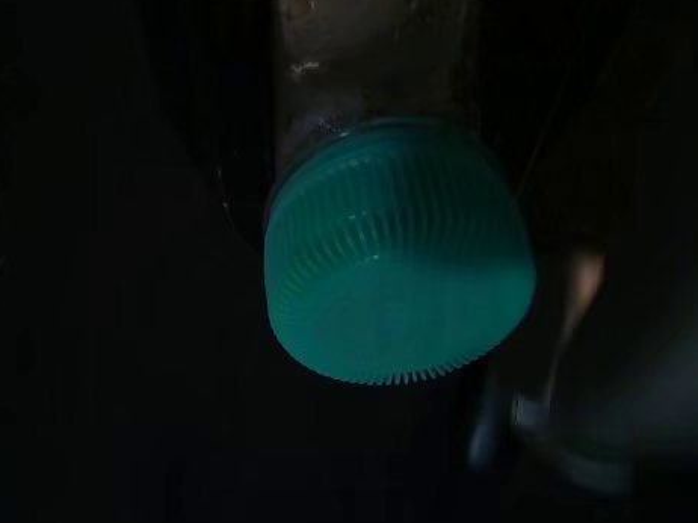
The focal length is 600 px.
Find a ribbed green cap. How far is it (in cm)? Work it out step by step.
Position in the image: (402, 269)
Opposite edges: (266, 290), (520, 217)
Size in the image = sqrt((520 - 266)**2 + (290 - 217)**2) = 264 px
Actual size ~ 3.0 cm
Depth = focal length * actual size / size in the image = 600 * 3.0 / 264 = 6.8 cm
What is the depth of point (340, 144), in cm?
6.4
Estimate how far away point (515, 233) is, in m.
0.07
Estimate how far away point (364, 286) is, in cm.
6.5
